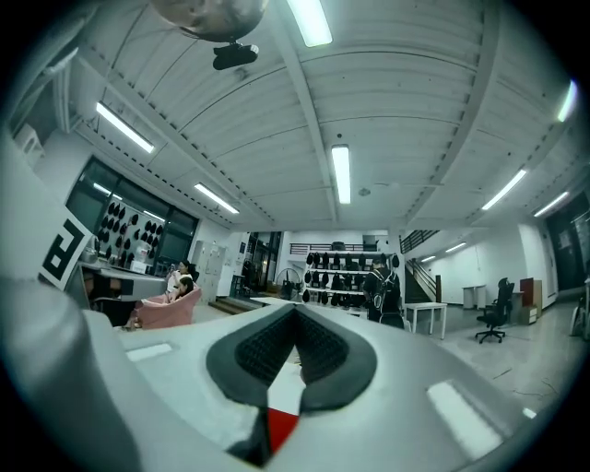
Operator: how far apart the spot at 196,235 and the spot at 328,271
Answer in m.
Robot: 3.94 metres
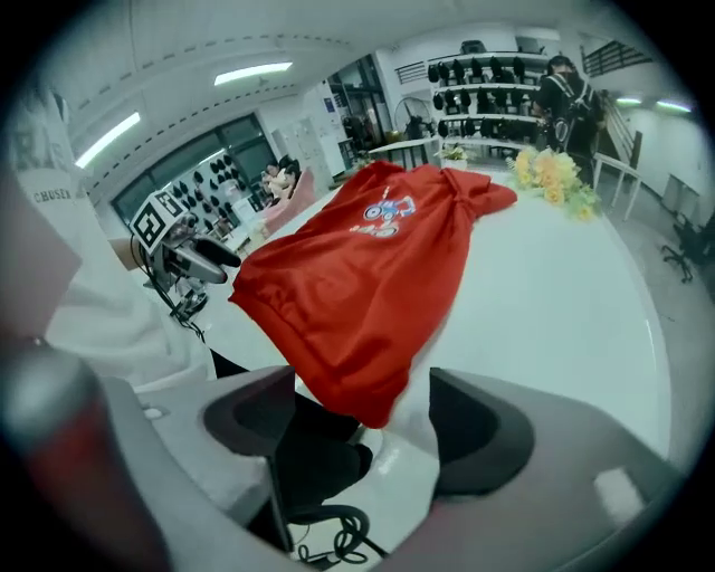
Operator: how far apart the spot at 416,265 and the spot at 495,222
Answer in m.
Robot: 0.16 metres
